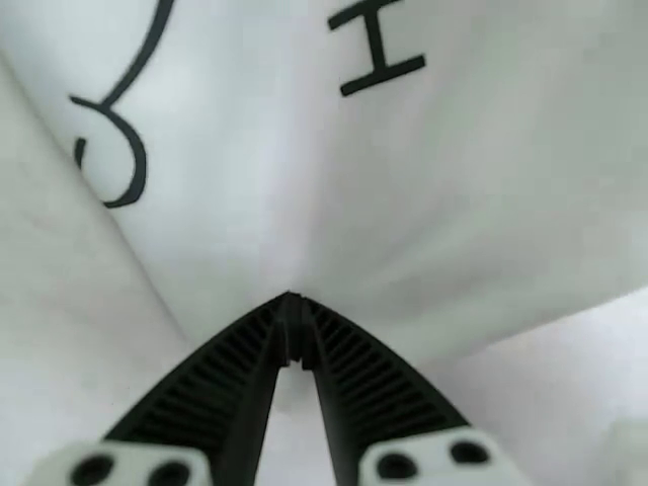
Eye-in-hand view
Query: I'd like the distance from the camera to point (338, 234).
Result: 14.1 cm
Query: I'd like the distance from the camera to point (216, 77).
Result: 12.7 cm
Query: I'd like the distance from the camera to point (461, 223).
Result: 14.1 cm
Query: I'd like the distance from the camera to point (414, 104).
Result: 13.1 cm
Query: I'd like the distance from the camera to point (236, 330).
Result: 11.4 cm
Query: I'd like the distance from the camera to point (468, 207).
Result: 13.9 cm
